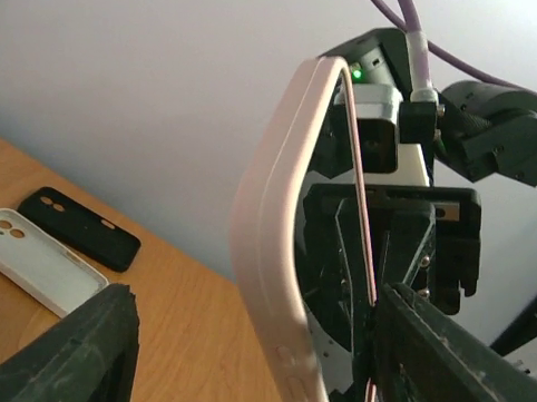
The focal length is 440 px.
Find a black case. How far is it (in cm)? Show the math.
Pixel: (81, 228)
Endpoints: (27, 197), (133, 259)
Span in pixels = √((133 - 27)² + (259 - 197)²) = 123 px
True span ≈ 15.3 cm
Depth = focal length × true span / span in pixels = 440 × 15.3 / 123 = 54.7 cm
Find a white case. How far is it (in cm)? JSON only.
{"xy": [30, 260], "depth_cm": 45.6}
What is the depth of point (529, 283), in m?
0.697
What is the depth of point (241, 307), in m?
0.625
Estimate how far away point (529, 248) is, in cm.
68.4
